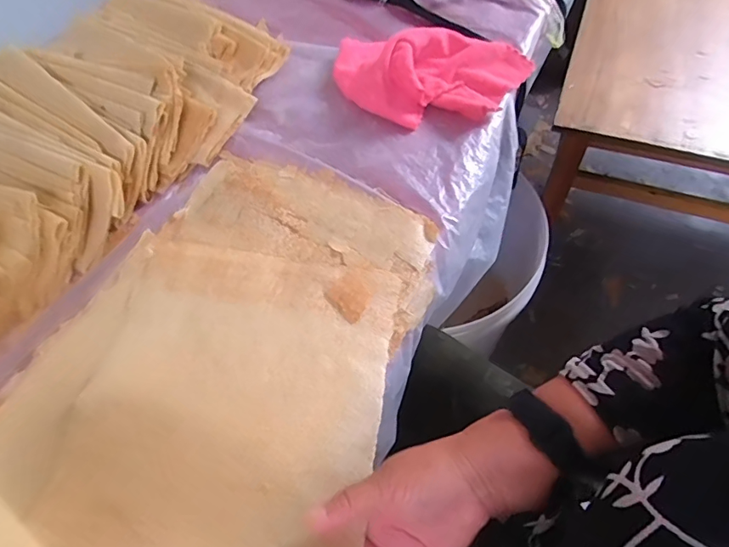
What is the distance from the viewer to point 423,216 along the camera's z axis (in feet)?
1.80

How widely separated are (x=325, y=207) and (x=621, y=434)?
0.38m

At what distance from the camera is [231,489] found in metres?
0.38

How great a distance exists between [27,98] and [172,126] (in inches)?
7.31

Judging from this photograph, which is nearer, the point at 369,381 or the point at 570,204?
the point at 369,381

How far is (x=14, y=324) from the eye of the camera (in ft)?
1.64

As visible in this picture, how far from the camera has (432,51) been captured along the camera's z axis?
0.71m

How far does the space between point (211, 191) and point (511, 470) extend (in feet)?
1.48

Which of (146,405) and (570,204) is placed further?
(570,204)

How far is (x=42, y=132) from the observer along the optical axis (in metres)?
0.56

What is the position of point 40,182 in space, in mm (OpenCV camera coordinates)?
(-360, -101, 530)

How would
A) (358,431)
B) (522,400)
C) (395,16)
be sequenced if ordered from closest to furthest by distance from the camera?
(522,400)
(358,431)
(395,16)

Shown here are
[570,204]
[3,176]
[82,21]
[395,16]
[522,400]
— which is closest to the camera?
[522,400]

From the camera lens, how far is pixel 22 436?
0.40 meters

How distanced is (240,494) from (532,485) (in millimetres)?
219

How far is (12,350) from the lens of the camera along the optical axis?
0.47 m

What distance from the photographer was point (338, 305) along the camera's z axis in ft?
1.56

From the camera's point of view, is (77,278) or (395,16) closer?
(77,278)

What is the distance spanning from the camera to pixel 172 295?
48.1cm

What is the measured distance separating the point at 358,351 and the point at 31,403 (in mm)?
294

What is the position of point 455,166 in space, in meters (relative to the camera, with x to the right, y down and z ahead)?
(0.116, -0.135, 0.604)

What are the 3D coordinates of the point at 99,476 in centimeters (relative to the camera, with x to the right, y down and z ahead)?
(-21.0, 16.1, 37.8)
